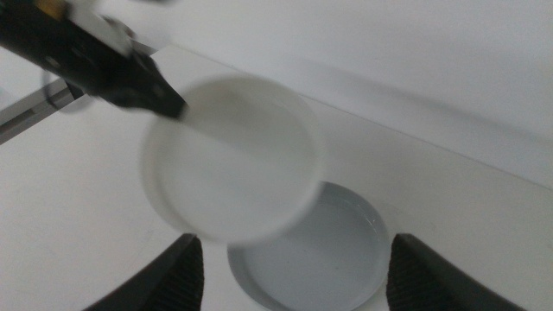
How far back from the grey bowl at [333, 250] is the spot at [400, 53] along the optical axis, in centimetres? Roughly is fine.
7
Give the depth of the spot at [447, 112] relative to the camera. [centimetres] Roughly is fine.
54
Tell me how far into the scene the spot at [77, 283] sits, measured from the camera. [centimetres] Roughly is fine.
45
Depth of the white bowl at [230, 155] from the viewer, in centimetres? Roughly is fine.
39
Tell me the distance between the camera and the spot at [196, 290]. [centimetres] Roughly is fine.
11
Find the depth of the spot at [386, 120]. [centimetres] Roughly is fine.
60
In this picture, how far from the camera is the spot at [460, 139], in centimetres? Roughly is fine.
55
